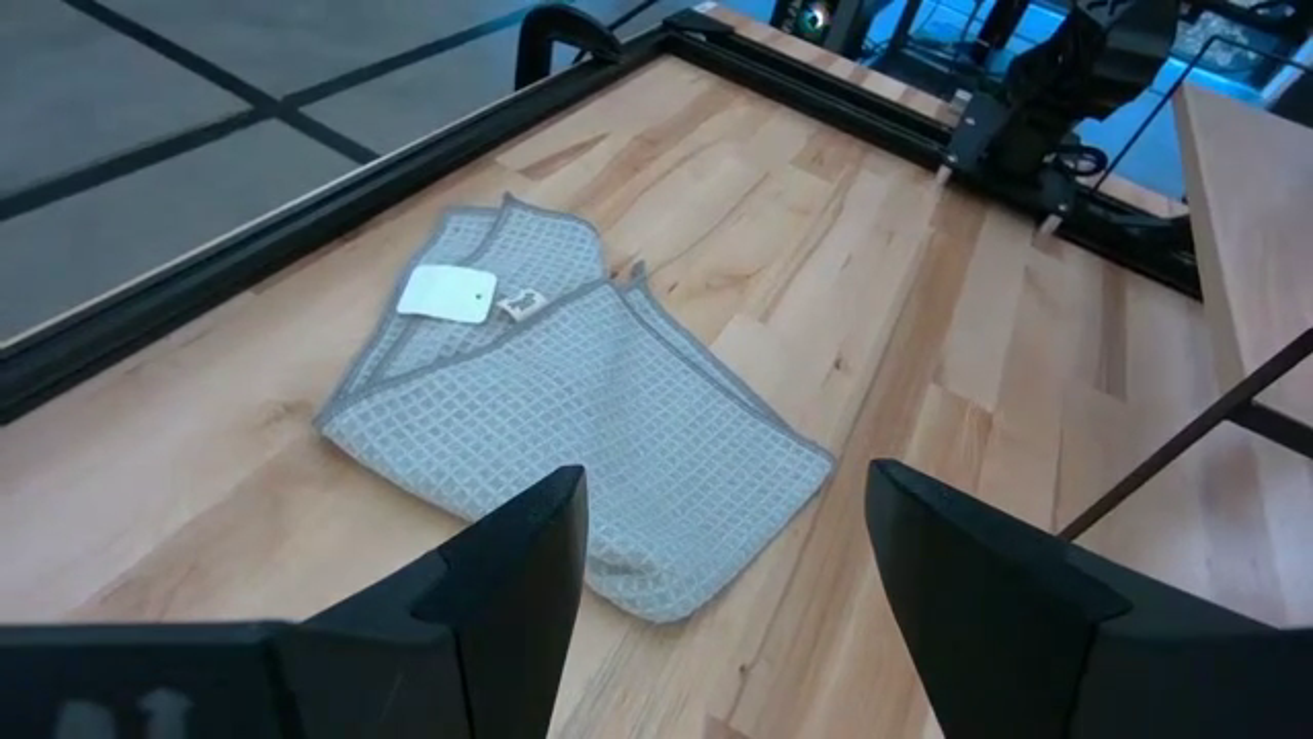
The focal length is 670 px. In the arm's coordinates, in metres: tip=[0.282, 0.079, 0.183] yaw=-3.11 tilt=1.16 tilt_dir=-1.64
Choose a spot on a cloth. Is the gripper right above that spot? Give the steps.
Cloth: at (472, 407)
Where the gripper would land: below the picture
Gap right in the picture ≈ -0.065 m
Gap up in the picture ≈ 0.149 m
Picture right, in the arm's axes = (cos(yaw), sin(yaw)) = (cos(-3.11), sin(-3.11)) = (-1.000, -0.032)
Picture up, in the arm's axes = (-sin(yaw), cos(yaw)) = (0.032, -1.000)
Move = gap right · picture right + gap up · picture up = -0.065 · (-1.000, -0.032) + 0.149 · (0.032, -1.000) = (0.070, -0.147) m
Target = tip + move = (0.282, 0.079) + (0.070, -0.147) = (0.352, -0.068) m
Length of the move = √(0.070² + (-0.147)²) = 0.163 m
Lined up (within 0.02 m)? 0.163 ≥ 0.02, so no
